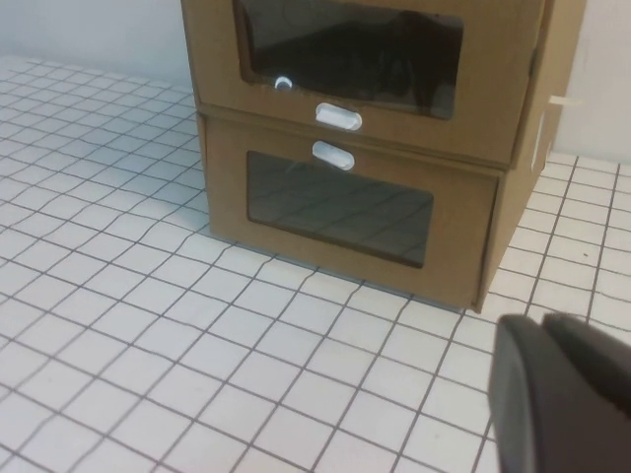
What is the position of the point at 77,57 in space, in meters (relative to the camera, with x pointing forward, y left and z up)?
(1.088, 0.416, 0.337)

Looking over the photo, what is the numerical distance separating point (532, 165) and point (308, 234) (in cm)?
22.6

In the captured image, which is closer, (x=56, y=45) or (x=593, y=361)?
(x=593, y=361)

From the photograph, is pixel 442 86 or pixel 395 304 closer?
pixel 442 86

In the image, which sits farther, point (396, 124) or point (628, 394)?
point (396, 124)

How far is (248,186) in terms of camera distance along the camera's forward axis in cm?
57.0

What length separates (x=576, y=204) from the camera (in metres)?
0.664

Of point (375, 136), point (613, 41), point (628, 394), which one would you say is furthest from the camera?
point (613, 41)

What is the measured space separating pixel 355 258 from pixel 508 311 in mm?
142

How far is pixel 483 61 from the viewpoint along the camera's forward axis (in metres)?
0.401

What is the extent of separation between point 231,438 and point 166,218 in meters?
0.312

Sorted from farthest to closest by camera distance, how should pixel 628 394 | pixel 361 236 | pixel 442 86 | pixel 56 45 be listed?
pixel 56 45 > pixel 361 236 > pixel 442 86 > pixel 628 394

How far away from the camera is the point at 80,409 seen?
0.454 m

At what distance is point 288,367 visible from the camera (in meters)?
0.481

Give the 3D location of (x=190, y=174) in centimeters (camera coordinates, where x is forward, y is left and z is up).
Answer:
(75.0, 14.7, 8.6)

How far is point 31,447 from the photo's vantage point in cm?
42.6

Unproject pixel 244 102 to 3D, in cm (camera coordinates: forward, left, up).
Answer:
(51.5, 5.5, 12.1)

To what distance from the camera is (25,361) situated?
49.7 cm

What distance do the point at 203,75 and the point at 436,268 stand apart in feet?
0.858

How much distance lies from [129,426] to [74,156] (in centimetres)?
47.9

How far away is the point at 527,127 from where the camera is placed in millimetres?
428

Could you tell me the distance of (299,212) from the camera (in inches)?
21.98

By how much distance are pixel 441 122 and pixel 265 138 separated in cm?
16.1
